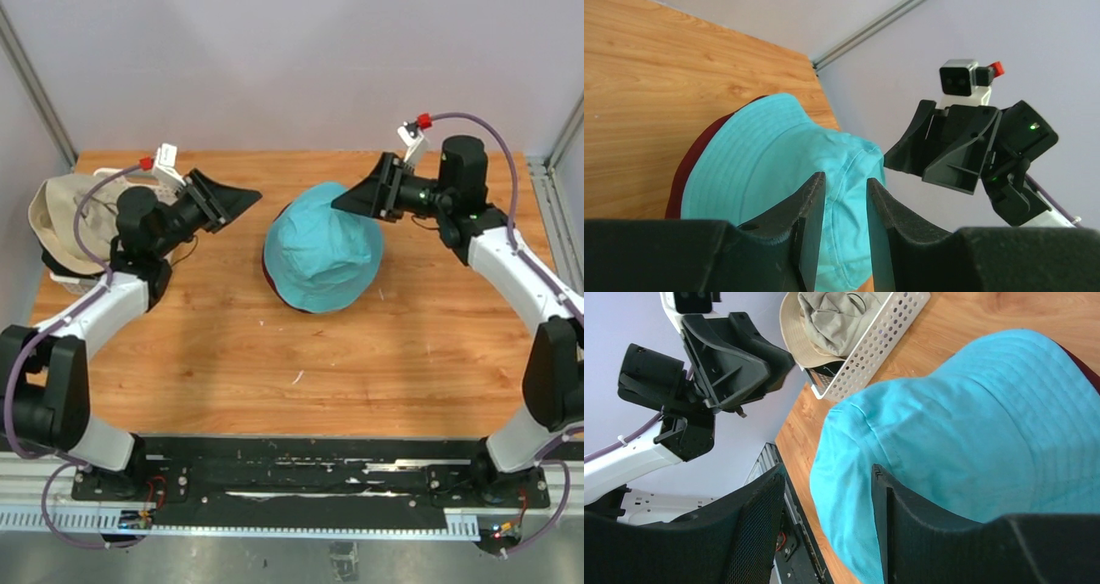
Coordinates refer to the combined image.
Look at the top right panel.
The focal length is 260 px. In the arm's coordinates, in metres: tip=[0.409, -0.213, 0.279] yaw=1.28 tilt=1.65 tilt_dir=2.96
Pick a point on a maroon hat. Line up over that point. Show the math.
Maroon hat: at (684, 176)
Where the gripper would land: (635, 284)
Error right in the picture ≈ -0.041 m (measured parallel to the ground, though from here the point appears right of the landing spot)
Error up in the picture ≈ 0.054 m
Picture right, in the arm's axes = (cos(yaw), sin(yaw)) = (cos(1.28), sin(1.28)) = (0.287, 0.958)
Picture up, in the arm's axes = (-sin(yaw), cos(yaw)) = (-0.958, 0.287)
Move = error right × picture right + error up × picture up = -0.041 × (0.287, 0.958) + 0.054 × (-0.958, 0.287) = (-0.063, -0.024) m
Goal = tip + move = (0.409, -0.213) + (-0.063, -0.024) = (0.346, -0.237) m
Length of the move = √((-0.063)² + (-0.024)²) = 0.067 m
Lined up to begin with (within 0.02 m)? 0.067 ≥ 0.02, so no
